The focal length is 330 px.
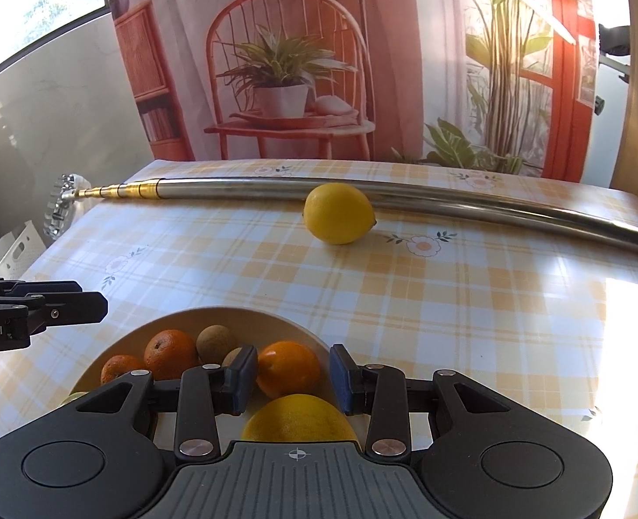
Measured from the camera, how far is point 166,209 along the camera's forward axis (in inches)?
15.91

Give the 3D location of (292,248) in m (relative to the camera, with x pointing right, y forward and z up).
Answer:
(-0.025, 0.308, 0.011)

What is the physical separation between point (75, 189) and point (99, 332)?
440 millimetres

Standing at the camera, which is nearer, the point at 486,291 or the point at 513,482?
the point at 513,482

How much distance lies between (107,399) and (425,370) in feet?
0.597

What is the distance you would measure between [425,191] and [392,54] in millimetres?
452

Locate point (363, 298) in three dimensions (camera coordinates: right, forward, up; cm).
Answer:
(3.4, 25.1, -2.9)

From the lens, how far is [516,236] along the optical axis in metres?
0.286

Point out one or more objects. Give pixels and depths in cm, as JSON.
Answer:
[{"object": "orange", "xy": [289, 374], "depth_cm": 14.2}, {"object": "beige bowl", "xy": [229, 312], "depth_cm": 21.4}, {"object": "large yellow fruit", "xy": [299, 417], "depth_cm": 11.4}, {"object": "yellow lemon", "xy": [338, 214], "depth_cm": 27.5}, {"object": "telescopic steel pole", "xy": [264, 187], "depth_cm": 36.9}]

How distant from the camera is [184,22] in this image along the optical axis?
0.645 metres

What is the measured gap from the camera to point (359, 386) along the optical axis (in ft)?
0.326

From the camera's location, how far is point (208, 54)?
69.9cm

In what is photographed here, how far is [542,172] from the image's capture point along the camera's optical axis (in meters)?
0.586

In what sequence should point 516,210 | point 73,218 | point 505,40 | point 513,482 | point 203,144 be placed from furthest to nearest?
point 203,144 > point 73,218 > point 505,40 > point 516,210 > point 513,482

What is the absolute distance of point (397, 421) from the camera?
66 millimetres

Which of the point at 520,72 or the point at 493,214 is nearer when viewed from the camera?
the point at 493,214

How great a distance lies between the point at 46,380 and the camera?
20.1cm

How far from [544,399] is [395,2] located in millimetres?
689
